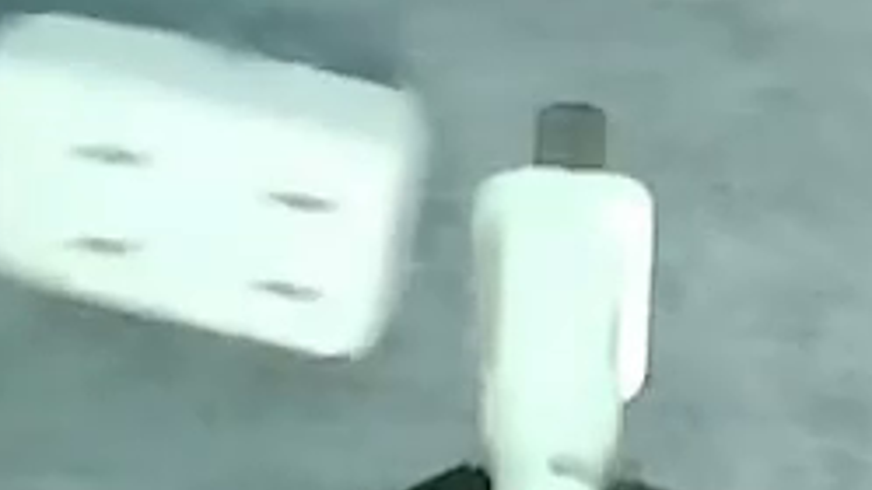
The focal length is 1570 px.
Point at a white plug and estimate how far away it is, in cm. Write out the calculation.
Pixel: (152, 173)
Endpoints: (120, 309), (186, 41)
Size in the image = √((186 - 120)² + (309 - 41)²) = 276 px
Physical size ≈ 3.3 cm
Distance from the camera = focal length · physical size / size in the image = 1570 · 3.3 / 276 = 18.8 cm
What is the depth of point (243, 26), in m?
0.190
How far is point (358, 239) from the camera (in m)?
0.183
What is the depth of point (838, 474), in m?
0.221
